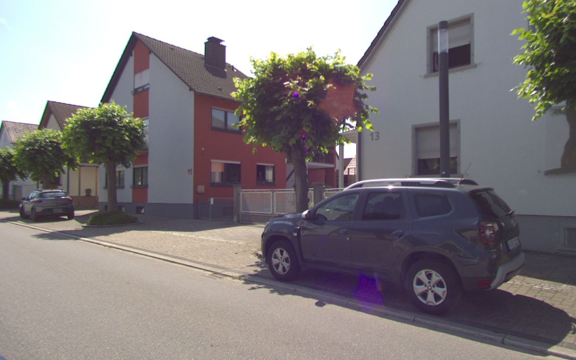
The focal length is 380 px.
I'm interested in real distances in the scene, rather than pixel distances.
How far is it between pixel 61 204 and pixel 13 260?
511 inches

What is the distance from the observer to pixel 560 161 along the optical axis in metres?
8.40

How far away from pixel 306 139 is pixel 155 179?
14.6 m

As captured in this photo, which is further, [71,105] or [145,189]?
[71,105]

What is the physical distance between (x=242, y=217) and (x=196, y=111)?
5975 millimetres

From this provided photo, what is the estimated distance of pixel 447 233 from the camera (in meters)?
4.53

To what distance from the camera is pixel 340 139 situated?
10.1m

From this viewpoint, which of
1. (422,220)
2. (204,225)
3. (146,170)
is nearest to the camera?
(422,220)

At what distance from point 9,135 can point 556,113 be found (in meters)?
53.6

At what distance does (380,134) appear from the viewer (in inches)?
453

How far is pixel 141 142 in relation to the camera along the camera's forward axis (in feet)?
59.7

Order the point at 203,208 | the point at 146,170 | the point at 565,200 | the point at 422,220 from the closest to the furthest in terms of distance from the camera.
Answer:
the point at 422,220 → the point at 565,200 → the point at 203,208 → the point at 146,170

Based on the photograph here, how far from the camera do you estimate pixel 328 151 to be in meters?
11.5

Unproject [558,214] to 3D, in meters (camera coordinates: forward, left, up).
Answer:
(8.27, -6.07, -0.75)

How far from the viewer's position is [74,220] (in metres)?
19.7

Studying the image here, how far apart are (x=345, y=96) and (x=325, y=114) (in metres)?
0.91

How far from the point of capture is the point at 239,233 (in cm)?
1297

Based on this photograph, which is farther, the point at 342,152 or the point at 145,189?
the point at 145,189

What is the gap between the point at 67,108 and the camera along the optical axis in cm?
3477

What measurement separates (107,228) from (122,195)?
8.85 metres

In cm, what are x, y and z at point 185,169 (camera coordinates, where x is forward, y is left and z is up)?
(1925, 505, 49)

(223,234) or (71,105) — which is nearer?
(223,234)

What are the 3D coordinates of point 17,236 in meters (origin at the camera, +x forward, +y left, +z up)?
(13.34, 9.04, -1.83)
